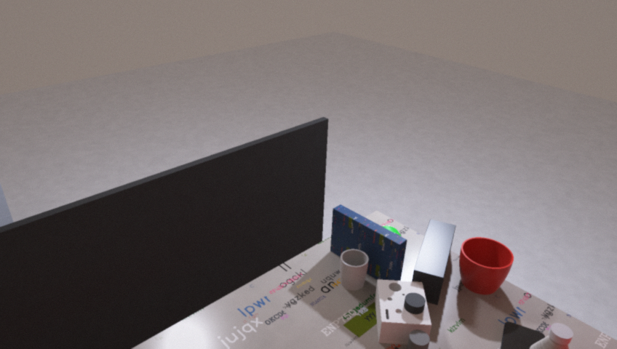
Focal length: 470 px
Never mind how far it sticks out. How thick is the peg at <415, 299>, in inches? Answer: 1.5 inches
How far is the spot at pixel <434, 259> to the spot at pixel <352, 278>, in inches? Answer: 7.1 inches
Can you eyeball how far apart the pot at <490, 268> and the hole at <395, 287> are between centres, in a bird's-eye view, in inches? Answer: 8.9 inches
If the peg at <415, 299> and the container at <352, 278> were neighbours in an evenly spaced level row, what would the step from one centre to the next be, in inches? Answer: 6.6 inches
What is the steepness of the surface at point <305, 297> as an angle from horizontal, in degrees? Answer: 0°
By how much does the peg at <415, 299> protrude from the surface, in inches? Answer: 0.7 inches
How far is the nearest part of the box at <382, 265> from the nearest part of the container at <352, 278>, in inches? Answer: 0.6 inches
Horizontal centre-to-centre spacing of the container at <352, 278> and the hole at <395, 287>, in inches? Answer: 4.2 inches
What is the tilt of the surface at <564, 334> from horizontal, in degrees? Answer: 1°
